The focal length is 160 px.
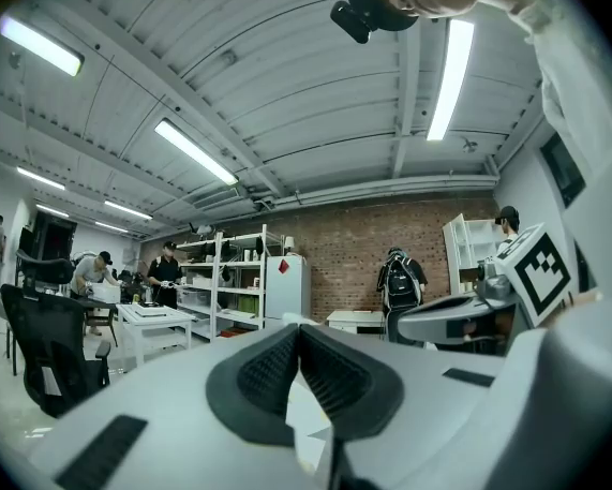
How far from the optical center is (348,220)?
8.508 feet

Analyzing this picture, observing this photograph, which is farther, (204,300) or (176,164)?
(204,300)

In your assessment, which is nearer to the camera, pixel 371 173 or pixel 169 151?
pixel 169 151

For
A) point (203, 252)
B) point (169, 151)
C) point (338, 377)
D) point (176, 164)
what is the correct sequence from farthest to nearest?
point (203, 252)
point (176, 164)
point (169, 151)
point (338, 377)

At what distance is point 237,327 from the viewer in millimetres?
2659

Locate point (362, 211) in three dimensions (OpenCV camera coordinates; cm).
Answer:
(92.8, -54.0, 255.1)

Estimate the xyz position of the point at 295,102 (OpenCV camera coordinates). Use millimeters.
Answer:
(-88, -1448, 1326)

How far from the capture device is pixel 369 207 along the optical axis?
8.309 feet

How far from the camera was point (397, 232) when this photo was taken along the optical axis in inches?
91.18

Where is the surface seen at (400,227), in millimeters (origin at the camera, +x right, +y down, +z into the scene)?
(1452, -263, 2313)

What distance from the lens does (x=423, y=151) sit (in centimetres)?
183.2

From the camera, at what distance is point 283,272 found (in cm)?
209.0

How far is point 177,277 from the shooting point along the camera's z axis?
207.9cm

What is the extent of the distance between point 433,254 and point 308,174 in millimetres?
2306

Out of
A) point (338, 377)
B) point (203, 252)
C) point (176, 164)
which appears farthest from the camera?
point (203, 252)

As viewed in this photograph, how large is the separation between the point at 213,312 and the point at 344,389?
2.86m

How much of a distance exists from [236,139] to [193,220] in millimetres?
3345

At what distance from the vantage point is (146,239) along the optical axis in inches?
179.31

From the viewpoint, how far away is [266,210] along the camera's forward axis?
9.849ft

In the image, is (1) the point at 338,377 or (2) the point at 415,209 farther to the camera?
(2) the point at 415,209

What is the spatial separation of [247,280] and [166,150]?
2557 mm

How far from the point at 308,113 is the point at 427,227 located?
89.08 inches

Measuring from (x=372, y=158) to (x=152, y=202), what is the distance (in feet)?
15.71
